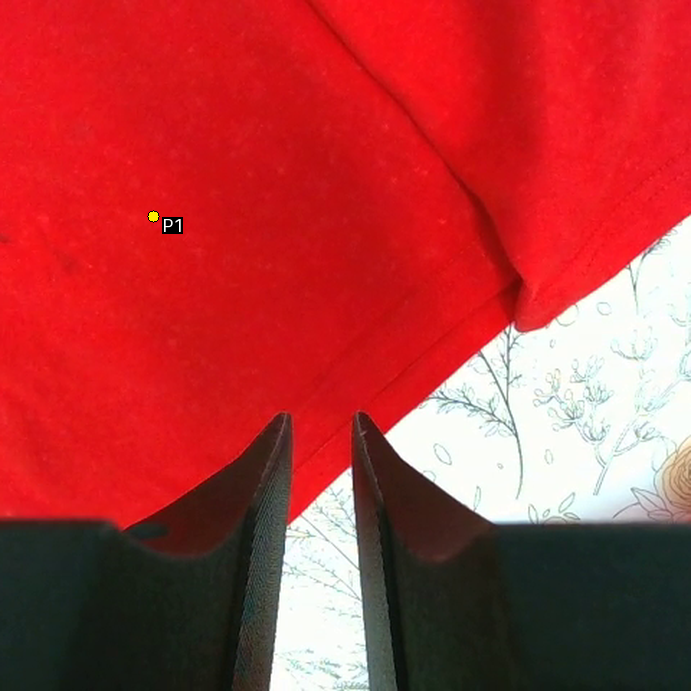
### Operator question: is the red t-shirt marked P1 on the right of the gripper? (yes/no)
No

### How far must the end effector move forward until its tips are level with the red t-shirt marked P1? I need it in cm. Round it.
7 centimeters

